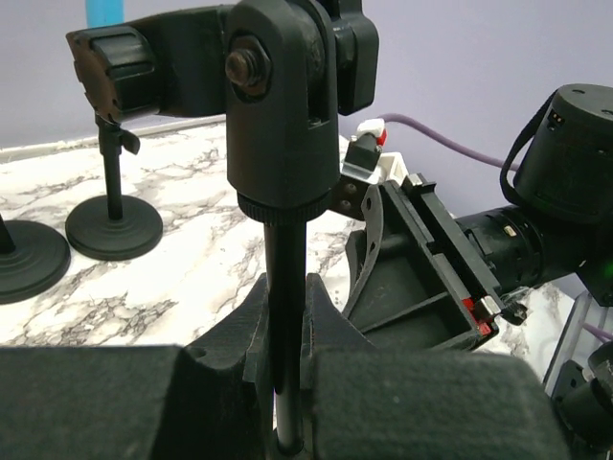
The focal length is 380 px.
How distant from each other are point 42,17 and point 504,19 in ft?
2.262

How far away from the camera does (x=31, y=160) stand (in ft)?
1.756

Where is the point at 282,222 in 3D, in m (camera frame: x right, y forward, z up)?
(-0.006, 0.079, 0.003)

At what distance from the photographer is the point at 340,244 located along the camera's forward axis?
1.944 feet

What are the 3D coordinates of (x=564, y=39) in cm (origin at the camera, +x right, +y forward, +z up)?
(39.7, 57.8, 30.4)

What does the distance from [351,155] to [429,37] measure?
0.586 meters

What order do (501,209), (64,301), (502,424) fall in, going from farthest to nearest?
(64,301)
(501,209)
(502,424)

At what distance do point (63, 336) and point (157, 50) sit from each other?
39.2 centimetres

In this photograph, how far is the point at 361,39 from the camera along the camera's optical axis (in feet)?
0.253

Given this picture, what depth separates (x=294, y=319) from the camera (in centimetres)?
10.4

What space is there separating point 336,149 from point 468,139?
0.731m

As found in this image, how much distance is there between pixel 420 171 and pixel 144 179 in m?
0.548

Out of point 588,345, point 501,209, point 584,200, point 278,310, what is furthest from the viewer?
point 588,345

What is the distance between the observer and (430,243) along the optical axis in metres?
0.196

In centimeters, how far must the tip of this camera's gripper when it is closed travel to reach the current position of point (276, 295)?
4.8

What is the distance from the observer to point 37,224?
438mm

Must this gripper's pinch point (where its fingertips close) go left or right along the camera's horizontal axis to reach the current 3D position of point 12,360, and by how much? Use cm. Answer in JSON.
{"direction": "left", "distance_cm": 2.0}

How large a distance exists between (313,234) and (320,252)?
0.128ft

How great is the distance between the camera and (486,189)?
2.386ft

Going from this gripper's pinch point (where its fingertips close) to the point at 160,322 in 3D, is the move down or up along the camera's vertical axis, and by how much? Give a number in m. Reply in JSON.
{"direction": "down", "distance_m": 0.078}

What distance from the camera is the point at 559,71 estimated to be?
1.951 ft

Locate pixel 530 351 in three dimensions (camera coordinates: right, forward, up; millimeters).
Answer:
(322, 543, -170)

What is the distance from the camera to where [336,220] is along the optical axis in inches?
25.07

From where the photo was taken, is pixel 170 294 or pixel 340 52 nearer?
pixel 340 52

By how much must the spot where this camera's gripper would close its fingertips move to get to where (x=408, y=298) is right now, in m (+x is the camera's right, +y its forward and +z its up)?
(0.057, 0.041, -0.013)

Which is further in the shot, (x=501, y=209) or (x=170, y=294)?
(x=170, y=294)

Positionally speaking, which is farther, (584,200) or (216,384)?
(584,200)
